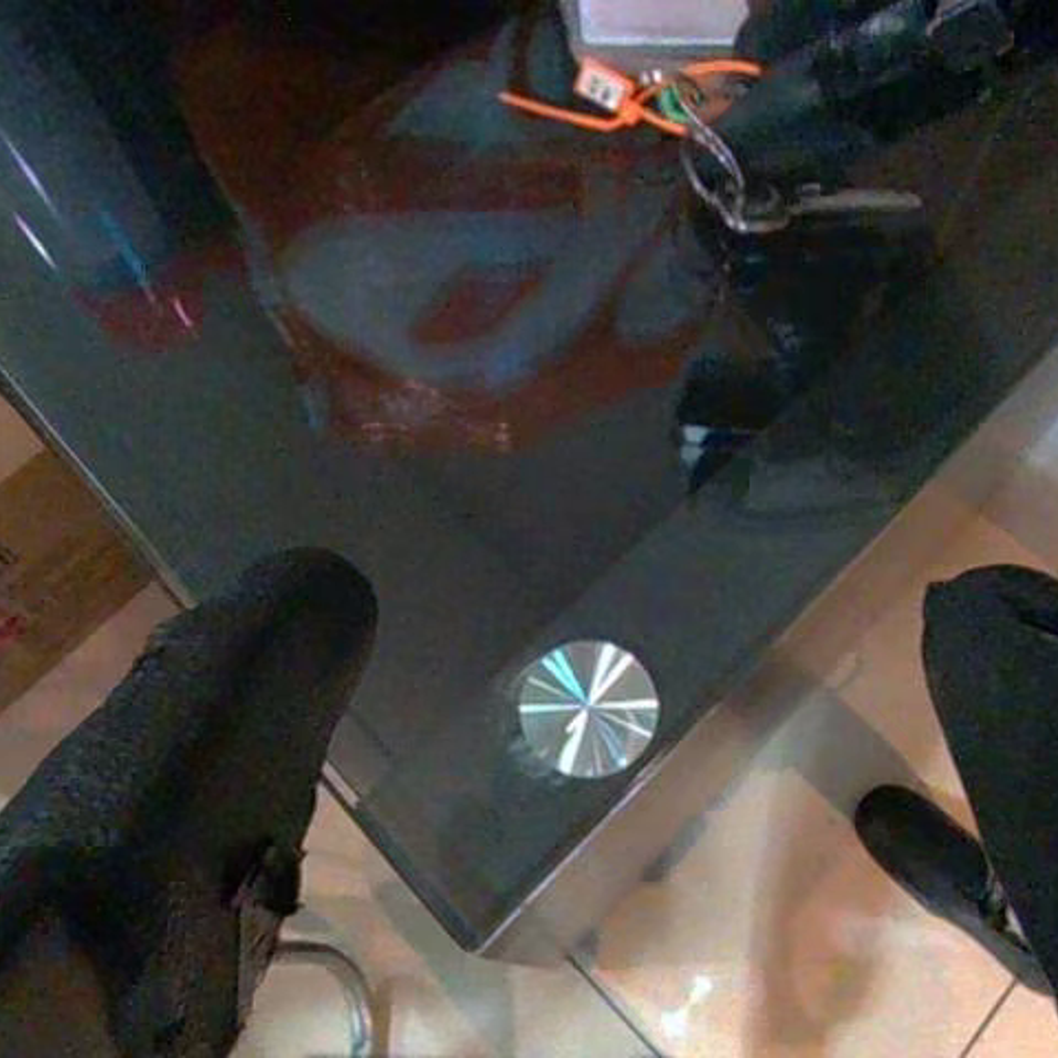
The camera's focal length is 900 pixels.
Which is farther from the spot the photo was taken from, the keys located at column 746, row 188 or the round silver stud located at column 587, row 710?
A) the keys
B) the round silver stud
A
